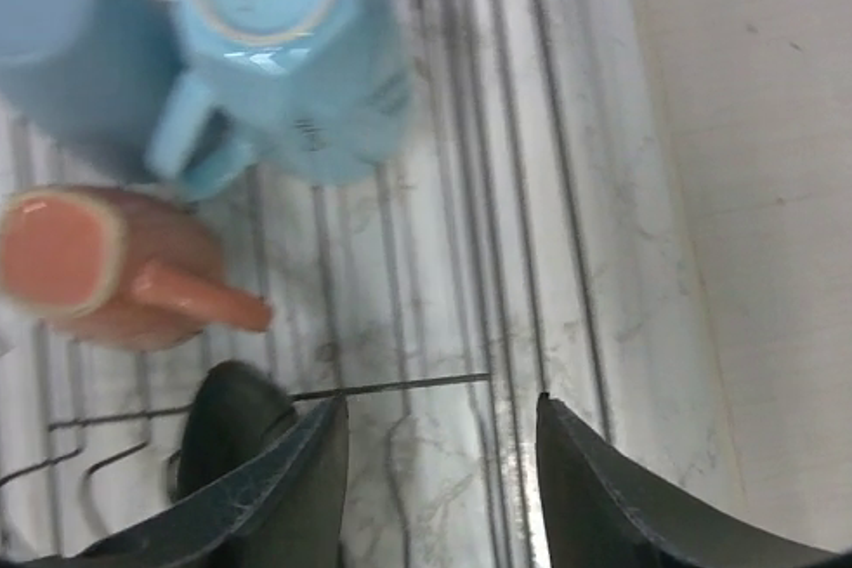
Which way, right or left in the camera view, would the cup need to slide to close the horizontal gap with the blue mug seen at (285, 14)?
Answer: right
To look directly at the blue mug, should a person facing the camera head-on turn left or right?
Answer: right
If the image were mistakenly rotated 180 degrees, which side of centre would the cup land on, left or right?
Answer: right
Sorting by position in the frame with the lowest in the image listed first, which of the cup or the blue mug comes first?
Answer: the cup
